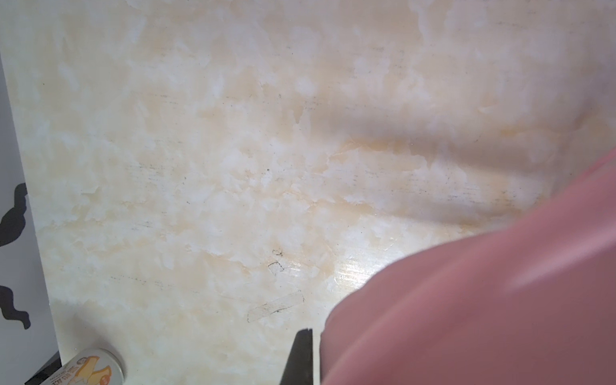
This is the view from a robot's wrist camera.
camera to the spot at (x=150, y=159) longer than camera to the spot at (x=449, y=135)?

Yep

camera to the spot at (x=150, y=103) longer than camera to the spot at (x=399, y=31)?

Yep

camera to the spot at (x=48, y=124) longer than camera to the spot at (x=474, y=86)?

Yep

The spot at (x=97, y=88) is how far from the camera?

Depth: 25.8cm.

